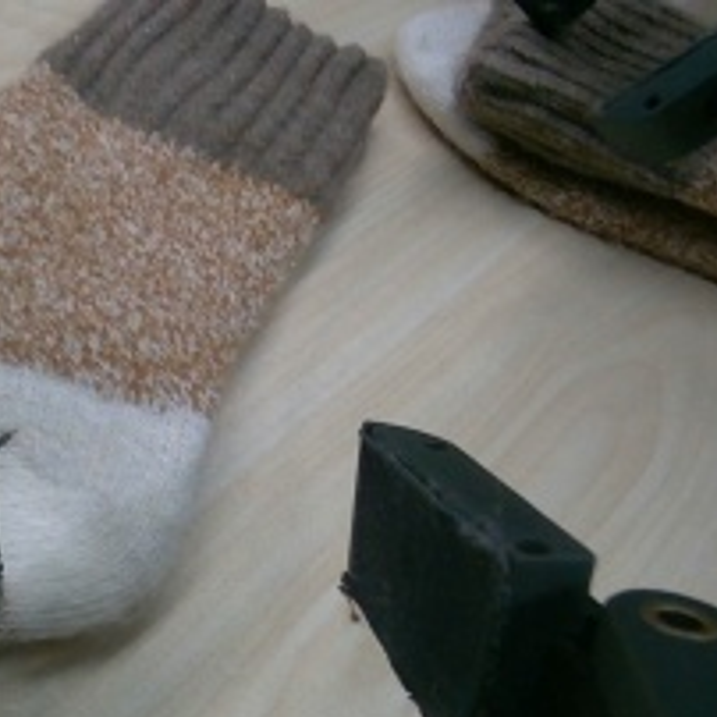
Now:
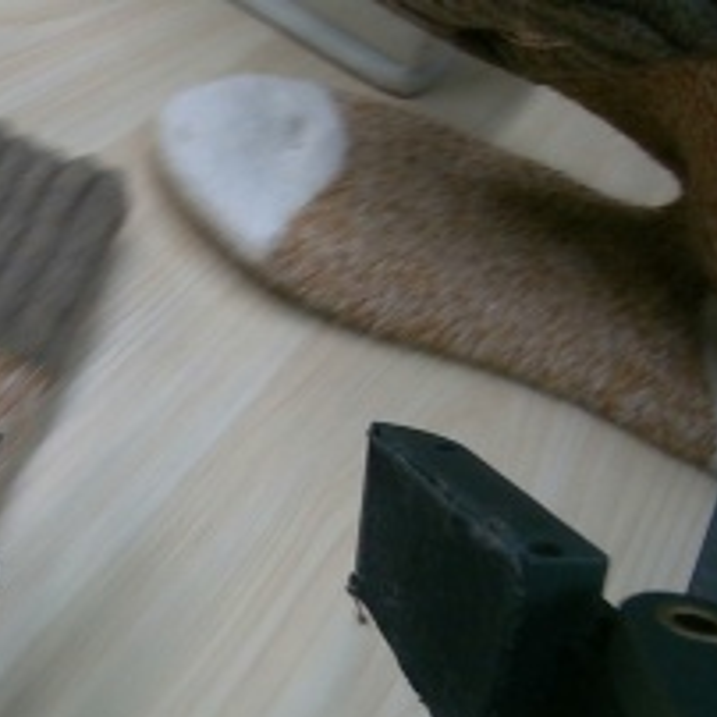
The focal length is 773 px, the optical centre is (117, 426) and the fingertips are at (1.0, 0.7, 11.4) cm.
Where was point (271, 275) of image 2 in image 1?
[495, 167]
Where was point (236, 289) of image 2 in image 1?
[469, 180]
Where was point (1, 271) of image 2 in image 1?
[286, 124]
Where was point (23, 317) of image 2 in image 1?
[304, 162]
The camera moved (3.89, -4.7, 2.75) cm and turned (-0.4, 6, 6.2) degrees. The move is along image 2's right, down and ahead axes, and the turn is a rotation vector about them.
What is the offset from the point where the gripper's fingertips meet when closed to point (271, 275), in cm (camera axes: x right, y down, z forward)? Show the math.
Same point in image 1: (495, 167)
Lens distortion: small
With the camera's turn undone = (495, 167) rotated by (0.4, -6, -6.2) degrees = (372, 138)
Shift in y = 138 − 275 = -137 px
Pixels from centre = 138 − 426 = -288 px
Depth = (focal length × move down − pixels from centre × move ahead) / shift = (773 × (-4.7) − (-288) × 2.75) / (-137) = (-3633.1 − (-792)) / (-137) = -2841.1 / (-137) = 20.7 cm
Right of the camera = (x − centre x) × depth / focal length = (271 − 117) × 20.7 / 773 = 4.1 cm
Down from the camera = (y − centre y) × depth / focal length = (275 − 426) × 20.7 / 773 = -4.0 cm
Offset = (right, down, depth) − fingertips = (4.1, -4.0, 20.7) − (1.0, 0.7, 11.4) = (3.1, -4.7, 9.3) cm
Between the fingers? no
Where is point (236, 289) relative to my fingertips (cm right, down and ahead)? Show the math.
Same point in image 1: (469, 180)
Lens distortion: small
With the camera's turn undone = (469, 180) rotated by (0.4, -6, -6.2) degrees = (349, 153)
Shift in y = 153 − 289 = -136 px
Pixels from centre = 153 − 426 = -273 px
Depth = (focal length × move down − pixels from centre × move ahead) / shift = (773 × (-4.7) − (-273) × 2.75) / (-136) = (-3633.1 − (-750.75)) / (-136) = -2882.35 / (-136) = 21.2 cm
Right of the camera = (x − centre x) × depth / focal length = (236 − 117) × 21.2 / 773 = 3.3 cm
Down from the camera = (y − centre y) × depth / focal length = (289 − 426) × 21.2 / 773 = -3.8 cm
Offset = (right, down, depth) − fingertips = (3.3, -3.8, 21.2) − (1.0, 0.7, 11.4) = (2.3, -4.5, 9.8) cm
Between the fingers? no
